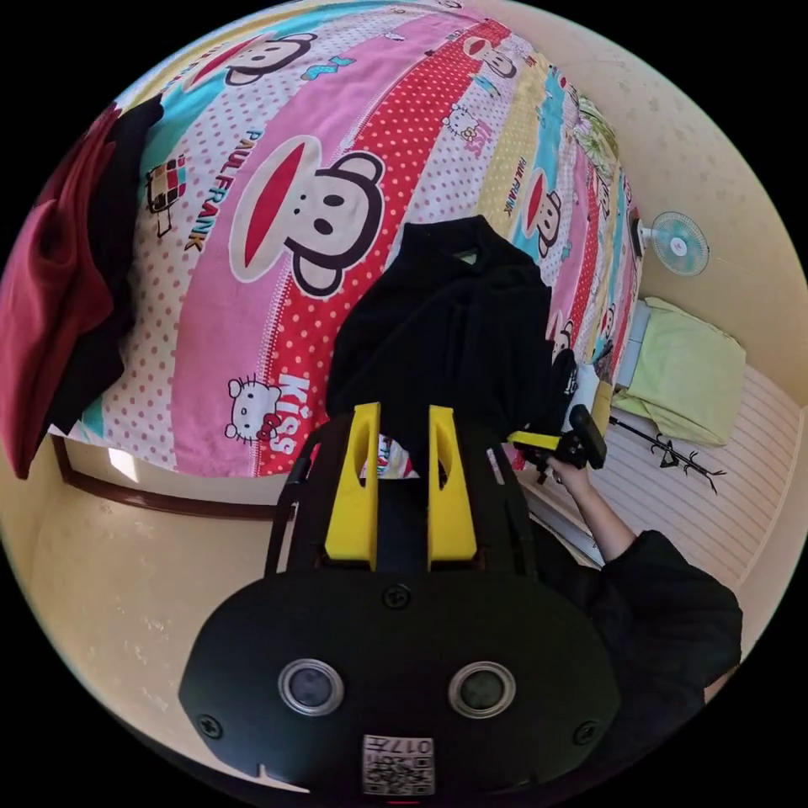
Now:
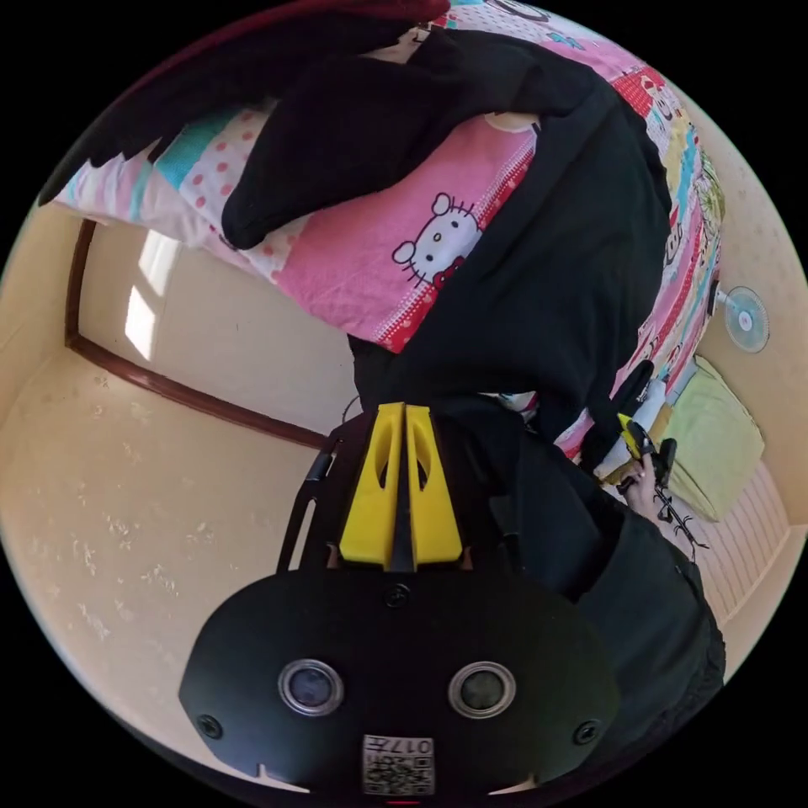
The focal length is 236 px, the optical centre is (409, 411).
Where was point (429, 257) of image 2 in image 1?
[247, 427]
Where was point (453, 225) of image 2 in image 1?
[250, 398]
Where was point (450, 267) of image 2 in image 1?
[264, 424]
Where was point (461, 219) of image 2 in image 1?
[252, 389]
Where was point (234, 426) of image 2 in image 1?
[225, 522]
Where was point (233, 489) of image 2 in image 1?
[238, 576]
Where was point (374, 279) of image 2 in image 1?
[226, 452]
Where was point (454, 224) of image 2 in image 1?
[250, 396]
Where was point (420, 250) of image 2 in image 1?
[239, 426]
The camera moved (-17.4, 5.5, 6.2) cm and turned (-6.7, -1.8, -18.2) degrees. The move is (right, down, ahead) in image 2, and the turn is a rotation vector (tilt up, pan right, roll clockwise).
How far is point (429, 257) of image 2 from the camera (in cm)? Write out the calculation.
Same point in image 1: (247, 427)
Lens distortion: too large to triangulate
Depth ~ 15.8 cm
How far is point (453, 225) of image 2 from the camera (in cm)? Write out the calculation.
Same point in image 1: (250, 398)
Lens distortion: too large to triangulate
Depth ~ 14.6 cm
